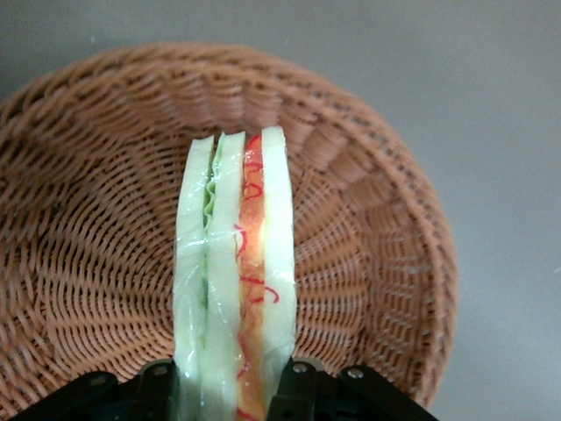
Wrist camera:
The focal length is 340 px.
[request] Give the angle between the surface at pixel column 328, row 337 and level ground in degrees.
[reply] 3 degrees
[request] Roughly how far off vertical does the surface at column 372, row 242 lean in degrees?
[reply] 29 degrees
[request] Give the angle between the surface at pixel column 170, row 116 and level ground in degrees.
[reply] 60 degrees
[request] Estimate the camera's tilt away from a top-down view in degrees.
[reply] 11 degrees
